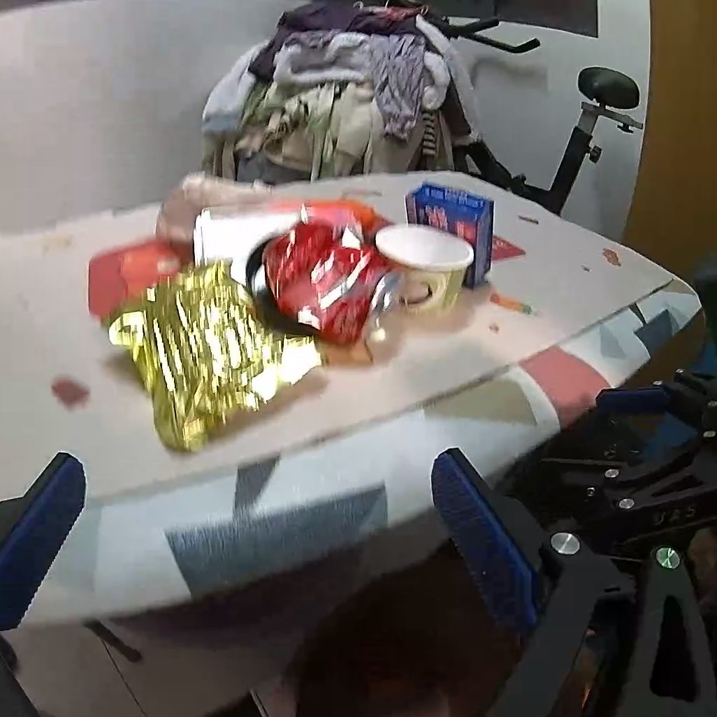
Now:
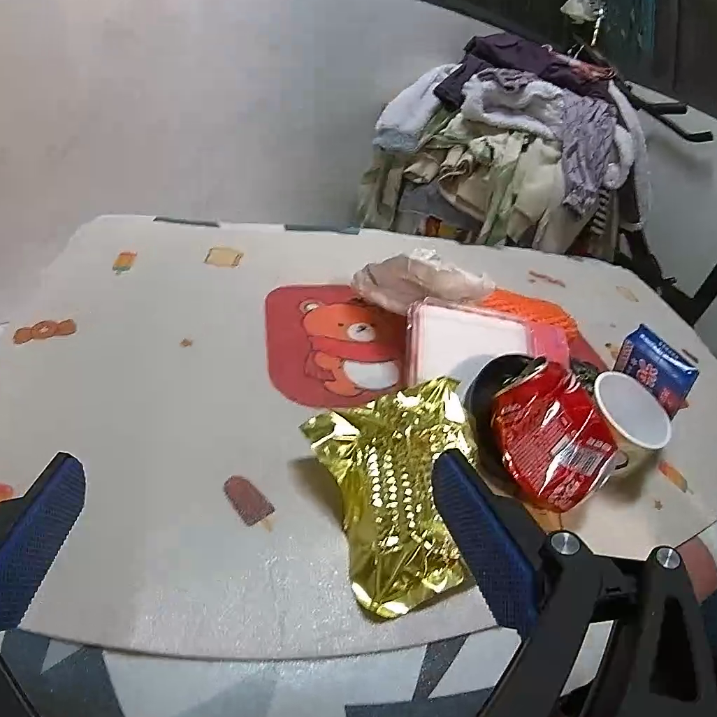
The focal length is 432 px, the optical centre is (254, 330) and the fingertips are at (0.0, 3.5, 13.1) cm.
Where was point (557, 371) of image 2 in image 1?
[326, 228]
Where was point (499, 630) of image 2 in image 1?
[313, 451]
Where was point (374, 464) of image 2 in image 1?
[158, 334]
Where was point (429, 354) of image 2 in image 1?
[208, 251]
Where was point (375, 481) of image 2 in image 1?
[161, 345]
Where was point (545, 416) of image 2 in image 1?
[317, 265]
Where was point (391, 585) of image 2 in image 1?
[188, 422]
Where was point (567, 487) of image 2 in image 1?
[348, 314]
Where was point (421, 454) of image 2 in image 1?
[199, 317]
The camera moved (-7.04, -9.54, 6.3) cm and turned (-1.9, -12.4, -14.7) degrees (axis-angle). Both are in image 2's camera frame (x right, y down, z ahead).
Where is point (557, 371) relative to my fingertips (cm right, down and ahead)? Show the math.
In image 1: (326, 228)
Lens distortion: too large to triangulate
Depth by eye ≈ 23.8 cm
Right of the camera ≈ 20.4 cm
Down from the camera ≈ 2.8 cm
Offset = (right, down, depth) - fingertips = (20.4, 2.8, 23.8) - (0.0, 3.5, 13.1) = (20.4, -0.7, 10.7) cm
If I closed now, would that point be between the fingertips? no
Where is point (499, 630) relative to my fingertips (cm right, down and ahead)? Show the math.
In image 1: (313, 451)
Lens distortion: too large to triangulate
Depth by eye ≈ 17.0 cm
Right of the camera ≈ 13.9 cm
Down from the camera ≈ 17.0 cm
Offset = (right, down, depth) - fingertips = (13.9, 17.0, 17.0) - (0.0, 3.5, 13.1) = (13.9, 13.5, 3.9) cm
If I closed now, would that point be between the fingertips? no
